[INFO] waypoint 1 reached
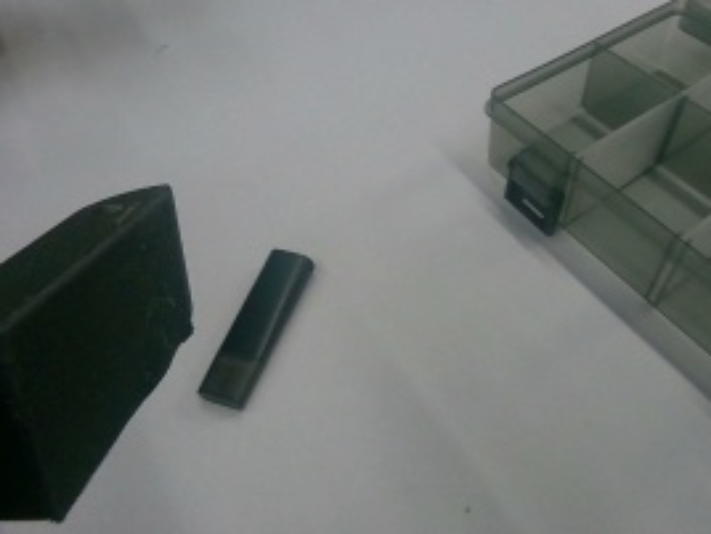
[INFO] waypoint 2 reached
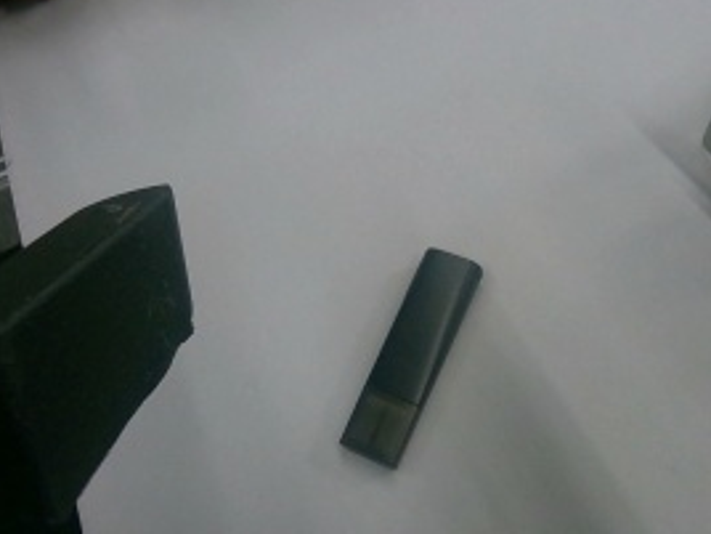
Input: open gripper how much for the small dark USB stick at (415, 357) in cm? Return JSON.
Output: {"estimate_cm": 1.7}
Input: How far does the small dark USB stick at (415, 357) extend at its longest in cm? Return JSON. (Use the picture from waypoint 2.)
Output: {"estimate_cm": 6.0}
